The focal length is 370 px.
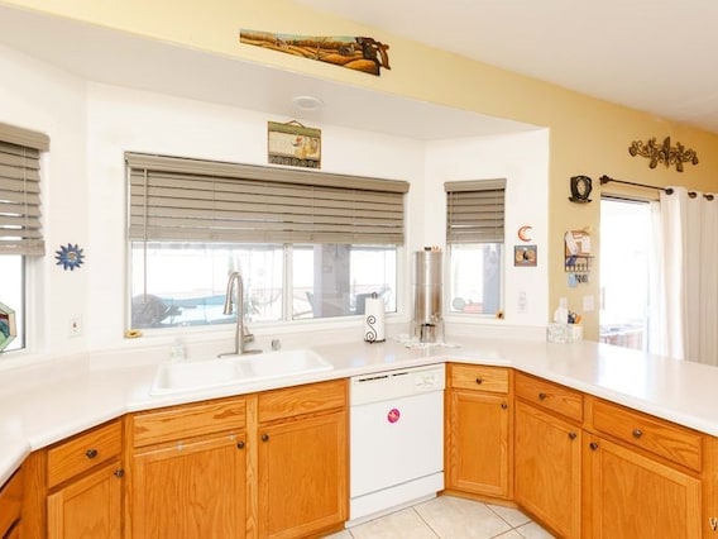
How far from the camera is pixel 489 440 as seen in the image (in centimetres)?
206

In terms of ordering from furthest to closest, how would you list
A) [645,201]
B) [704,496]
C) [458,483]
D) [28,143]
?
[645,201] > [458,483] > [28,143] > [704,496]

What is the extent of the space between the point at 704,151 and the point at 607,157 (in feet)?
4.08

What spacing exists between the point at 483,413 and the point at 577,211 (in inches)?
61.6

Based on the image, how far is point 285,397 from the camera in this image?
175cm

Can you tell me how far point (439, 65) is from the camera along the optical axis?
2.08m

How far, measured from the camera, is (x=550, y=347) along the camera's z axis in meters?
2.29

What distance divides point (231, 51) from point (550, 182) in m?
2.05

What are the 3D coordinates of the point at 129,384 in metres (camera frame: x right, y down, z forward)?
(-1.02, 0.51, 1.70)

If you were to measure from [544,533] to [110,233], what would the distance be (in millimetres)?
2734

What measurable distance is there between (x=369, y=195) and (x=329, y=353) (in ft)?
3.68

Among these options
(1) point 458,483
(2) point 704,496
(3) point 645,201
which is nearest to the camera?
(2) point 704,496

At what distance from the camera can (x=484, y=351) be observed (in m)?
2.21

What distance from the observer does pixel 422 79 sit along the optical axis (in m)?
2.04

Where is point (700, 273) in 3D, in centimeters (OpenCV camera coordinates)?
(289, 4, 301)

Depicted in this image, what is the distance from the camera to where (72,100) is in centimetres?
183

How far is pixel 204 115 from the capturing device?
2.11 meters

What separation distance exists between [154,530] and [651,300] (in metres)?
3.64

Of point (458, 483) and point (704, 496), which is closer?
point (704, 496)

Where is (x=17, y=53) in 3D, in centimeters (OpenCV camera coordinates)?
(-144, -91, 163)

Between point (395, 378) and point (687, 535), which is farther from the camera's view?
point (395, 378)

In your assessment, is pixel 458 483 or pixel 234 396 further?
pixel 458 483

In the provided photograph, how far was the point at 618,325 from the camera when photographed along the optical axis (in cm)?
301
